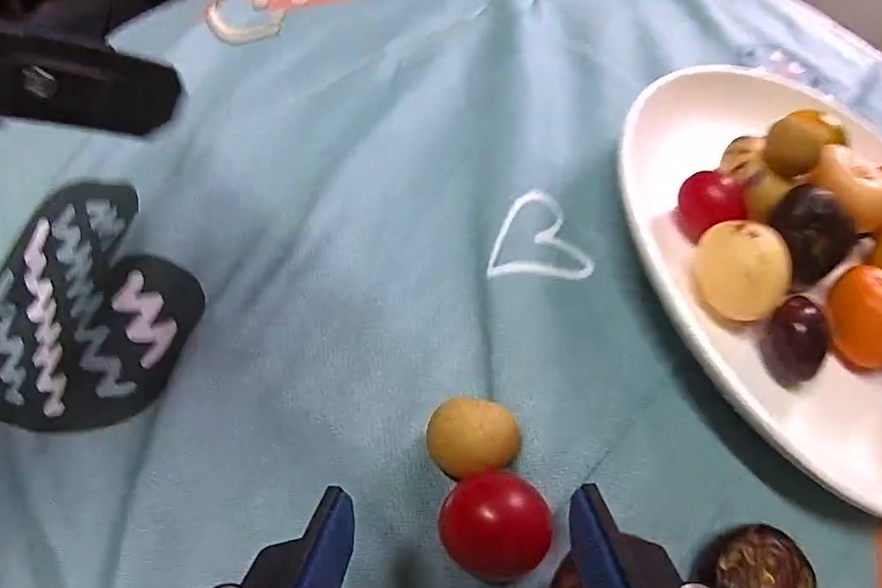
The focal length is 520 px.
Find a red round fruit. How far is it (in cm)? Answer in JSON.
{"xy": [492, 518], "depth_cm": 13.5}
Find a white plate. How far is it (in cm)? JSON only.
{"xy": [840, 429], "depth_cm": 16.8}
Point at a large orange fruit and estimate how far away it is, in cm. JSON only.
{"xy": [873, 311], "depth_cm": 16.0}
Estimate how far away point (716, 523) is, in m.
0.157
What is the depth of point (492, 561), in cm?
13.4
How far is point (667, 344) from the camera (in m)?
0.186
